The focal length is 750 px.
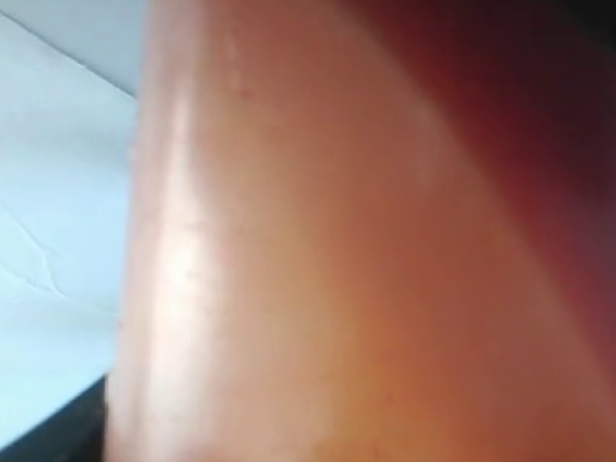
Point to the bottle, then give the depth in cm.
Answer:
(376, 253), 7.6 cm

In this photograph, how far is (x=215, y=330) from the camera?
0.080 meters

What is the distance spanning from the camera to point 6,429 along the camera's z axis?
2.384 ft

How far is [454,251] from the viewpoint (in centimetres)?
7.6

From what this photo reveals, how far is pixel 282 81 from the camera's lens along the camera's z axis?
77 millimetres

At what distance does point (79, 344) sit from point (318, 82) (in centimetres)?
73.4

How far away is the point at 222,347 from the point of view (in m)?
0.079

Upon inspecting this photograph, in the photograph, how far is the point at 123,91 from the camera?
2.530 ft

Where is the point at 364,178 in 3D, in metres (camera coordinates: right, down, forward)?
(0.006, -0.005, 0.076)

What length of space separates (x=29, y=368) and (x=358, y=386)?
28.70 inches

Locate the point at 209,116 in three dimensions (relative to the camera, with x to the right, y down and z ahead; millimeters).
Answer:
(-10, -12, 80)

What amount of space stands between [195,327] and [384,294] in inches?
0.82

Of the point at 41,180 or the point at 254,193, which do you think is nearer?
the point at 254,193

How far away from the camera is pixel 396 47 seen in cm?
7.5

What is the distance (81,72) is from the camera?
0.760 meters

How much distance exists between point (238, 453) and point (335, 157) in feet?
0.106

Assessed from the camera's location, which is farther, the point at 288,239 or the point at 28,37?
the point at 28,37
